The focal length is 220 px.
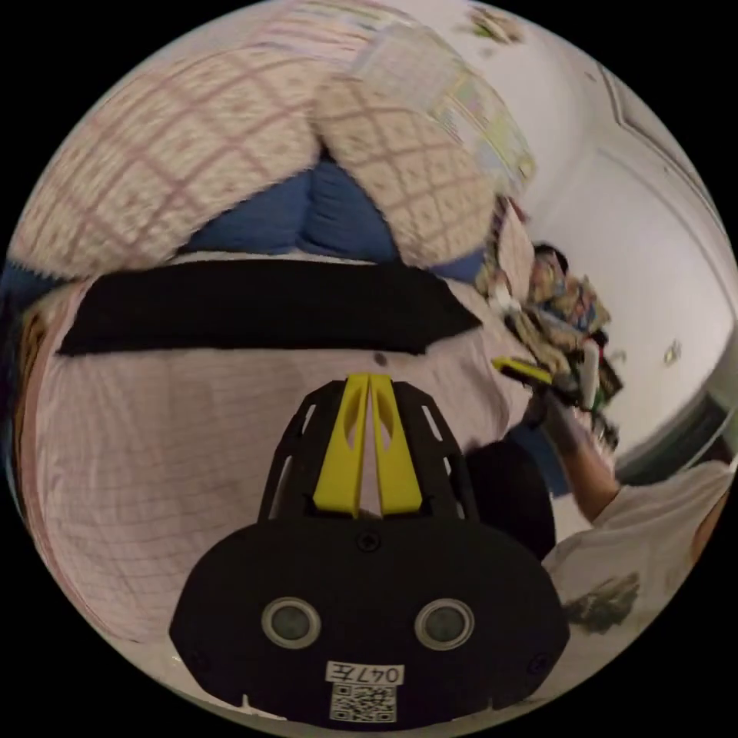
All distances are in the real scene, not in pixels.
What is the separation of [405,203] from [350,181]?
349 millimetres

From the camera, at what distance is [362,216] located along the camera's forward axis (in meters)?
0.980

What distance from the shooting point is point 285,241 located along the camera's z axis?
35.83 inches

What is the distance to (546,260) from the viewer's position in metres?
2.226

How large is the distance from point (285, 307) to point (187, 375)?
38.9 cm

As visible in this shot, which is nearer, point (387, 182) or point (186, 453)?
point (186, 453)

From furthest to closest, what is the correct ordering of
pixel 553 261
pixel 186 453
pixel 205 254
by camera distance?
1. pixel 553 261
2. pixel 205 254
3. pixel 186 453

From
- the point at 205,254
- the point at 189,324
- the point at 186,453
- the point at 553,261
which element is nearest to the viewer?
the point at 186,453

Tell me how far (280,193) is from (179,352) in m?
0.789

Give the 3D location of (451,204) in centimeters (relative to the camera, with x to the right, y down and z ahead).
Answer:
(54.5, -119.5, 116.6)

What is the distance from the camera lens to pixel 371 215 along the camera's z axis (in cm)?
99.0

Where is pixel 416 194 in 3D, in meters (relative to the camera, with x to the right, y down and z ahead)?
(0.259, -1.087, 1.010)

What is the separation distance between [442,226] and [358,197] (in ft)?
2.139

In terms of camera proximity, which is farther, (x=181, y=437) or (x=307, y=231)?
(x=307, y=231)

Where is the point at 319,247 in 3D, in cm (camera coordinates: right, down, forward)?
(-29.4, -71.6, 105.7)

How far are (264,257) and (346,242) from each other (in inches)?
18.34

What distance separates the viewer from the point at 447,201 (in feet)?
3.731

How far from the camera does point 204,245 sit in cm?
67.3

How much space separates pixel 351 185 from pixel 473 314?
114.6 cm

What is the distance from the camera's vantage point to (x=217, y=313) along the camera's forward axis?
0.556m

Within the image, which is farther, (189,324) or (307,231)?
(307,231)

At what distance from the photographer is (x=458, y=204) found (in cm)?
119.2

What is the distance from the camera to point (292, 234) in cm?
90.7
